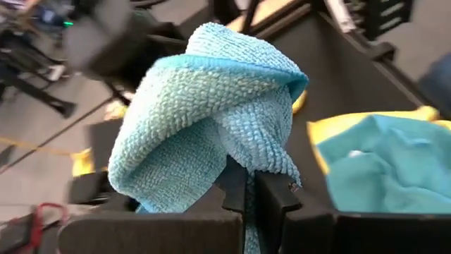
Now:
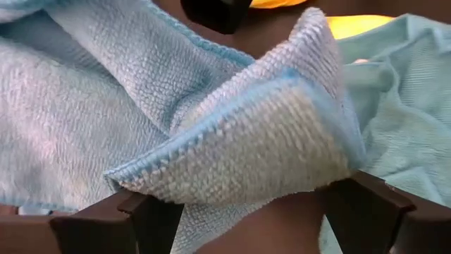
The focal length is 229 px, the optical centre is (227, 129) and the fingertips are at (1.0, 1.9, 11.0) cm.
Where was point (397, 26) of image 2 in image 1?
[369, 121]
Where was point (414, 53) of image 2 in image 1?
[391, 146]
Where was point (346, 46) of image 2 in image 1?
[339, 141]
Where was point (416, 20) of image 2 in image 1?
[380, 118]
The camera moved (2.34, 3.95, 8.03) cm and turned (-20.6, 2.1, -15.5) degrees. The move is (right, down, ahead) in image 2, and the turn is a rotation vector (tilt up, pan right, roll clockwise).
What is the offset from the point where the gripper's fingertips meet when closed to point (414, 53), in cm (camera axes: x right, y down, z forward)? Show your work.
In image 1: (391, 146)
Lens distortion: small
With the camera's turn undone = (391, 146) rotated by (20.6, -2.1, 15.5) degrees = (380, 106)
Shift in y = 106 - 53 = 53 px
Pixels from centre = 106 - 129 = -23 px
Depth = (focal length * move down - pixels from centre * move ahead) / shift = (229 * 3.95 - (-23) * 8.03) / 53 = (904.55 - (-184.69)) / 53 = 1089.24 / 53 = 20.6 cm
Right of the camera ~ 17.1 cm
Down from the camera ~ -6.9 cm
From the fingertips = (right, down, depth) - fingertips = (17.1, -6.9, 20.6) - (1.0, 1.9, 11.0) = (16.1, -8.8, 9.6) cm
Between the fingers? no
